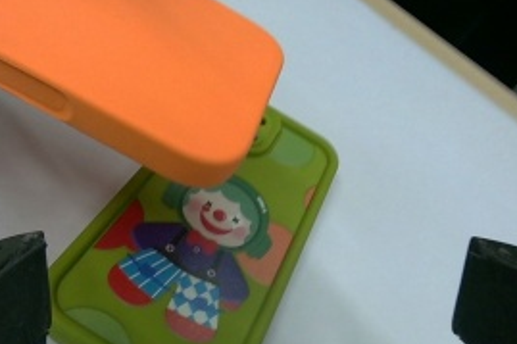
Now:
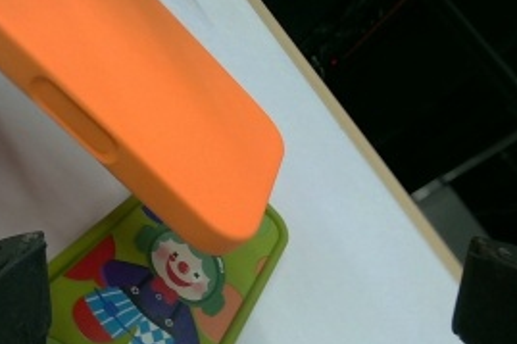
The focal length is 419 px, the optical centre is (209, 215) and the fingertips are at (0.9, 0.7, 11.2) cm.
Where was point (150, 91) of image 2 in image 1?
[101, 37]
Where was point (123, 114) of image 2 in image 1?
[71, 68]
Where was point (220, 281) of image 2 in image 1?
[263, 221]
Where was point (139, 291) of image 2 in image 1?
[174, 248]
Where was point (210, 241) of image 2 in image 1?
[193, 173]
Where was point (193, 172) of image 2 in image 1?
[161, 107]
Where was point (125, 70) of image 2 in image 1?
[70, 22]
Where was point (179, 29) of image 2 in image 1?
out of view
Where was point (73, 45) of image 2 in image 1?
[7, 13]
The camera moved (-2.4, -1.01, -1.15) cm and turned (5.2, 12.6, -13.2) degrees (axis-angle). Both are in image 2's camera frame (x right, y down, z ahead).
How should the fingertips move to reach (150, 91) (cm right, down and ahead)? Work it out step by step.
Match in image 1: (101, 37)
Lens distortion: small
Corrected for the turn = (101, 37) rotated by (-5.2, -12.6, 13.2) degrees = (45, 38)
Disparity in x = 45 - 150 = -105 px
Pixels from centre = 45 - 209 = -164 px
Depth = (focal length * move right - pixels from centre * move ahead) / disparity = (419 * (-2.4) - (-164) * (-1.15)) / (-105) = (-1005.6 - 188.6) / (-105) = -1194.2 / (-105) = 11.4 cm
Right of the camera = (x - centre x) * depth / focal length = (150 - 209) * 11.4 / 419 = -1.6 cm
Down from the camera = (y - centre y) * depth / focal length = (91 - 215) * 11.4 / 419 = -3.4 cm
From the fingertips = (right, down, depth) - fingertips = (-1.6, -3.4, 11.4) - (0.9, 0.7, 11.2) = (-2.5, -4.1, 0.2) cm
Between the fingers? no
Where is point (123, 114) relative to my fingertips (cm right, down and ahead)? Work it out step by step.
Match in image 1: (71, 68)
Lens distortion: small
Corrected for the turn = (71, 68) rotated by (-5.2, -12.6, 13.2) degrees = (3, 58)
Disparity in x = 3 - 123 = -120 px
Pixels from centre = 3 - 209 = -206 px
Depth = (focal length * move right - pixels from centre * move ahead) / disparity = (419 * (-2.4) - (-206) * (-1.15)) / (-120) = (-1005.6 - 236.9) / (-120) = -1242.5 / (-120) = 10.4 cm
Right of the camera = (x - centre x) * depth / focal length = (123 - 209) * 10.4 / 419 = -2.1 cm
Down from the camera = (y - centre y) * depth / focal length = (114 - 215) * 10.4 / 419 = -2.5 cm
From the fingertips = (right, down, depth) - fingertips = (-2.1, -2.5, 10.4) - (0.9, 0.7, 11.2) = (-3.0, -3.2, -0.8) cm
Between the fingers? no
